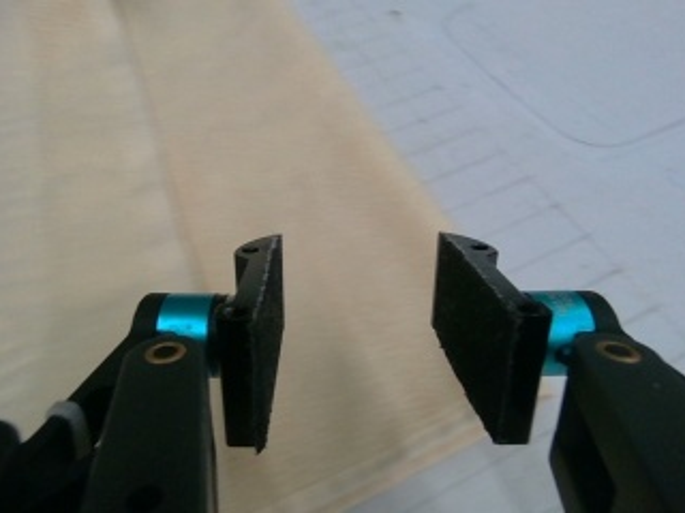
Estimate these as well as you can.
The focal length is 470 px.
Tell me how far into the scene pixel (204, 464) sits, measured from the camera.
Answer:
about 4.8 centimeters
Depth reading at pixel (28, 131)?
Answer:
about 24.9 centimeters
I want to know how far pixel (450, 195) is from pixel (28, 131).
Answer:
about 23.3 centimeters
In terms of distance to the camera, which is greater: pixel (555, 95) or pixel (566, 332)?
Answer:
pixel (555, 95)
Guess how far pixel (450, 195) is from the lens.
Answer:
about 22.4 centimeters
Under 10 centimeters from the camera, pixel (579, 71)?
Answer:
no
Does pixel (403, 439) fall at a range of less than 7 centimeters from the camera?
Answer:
no
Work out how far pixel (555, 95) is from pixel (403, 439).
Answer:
about 20.7 centimeters
